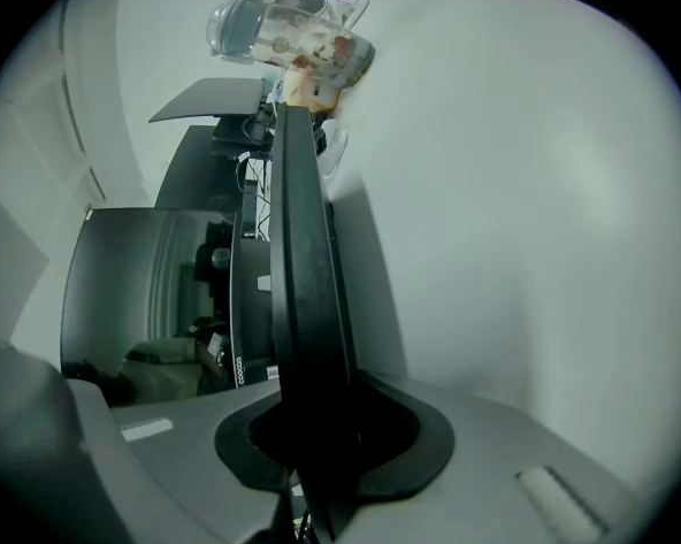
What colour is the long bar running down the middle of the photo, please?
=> Black
The black monitor at pixel (305, 273) is less than 3.8 centimeters from camera, true? True or false?
=> False
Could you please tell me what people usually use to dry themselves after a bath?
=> A towel
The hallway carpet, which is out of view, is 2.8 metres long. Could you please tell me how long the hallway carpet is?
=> The hallway carpet is 2.8 metres long.
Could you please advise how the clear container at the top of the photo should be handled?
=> Gently, keeping it upright
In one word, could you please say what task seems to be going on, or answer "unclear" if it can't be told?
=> Unclear
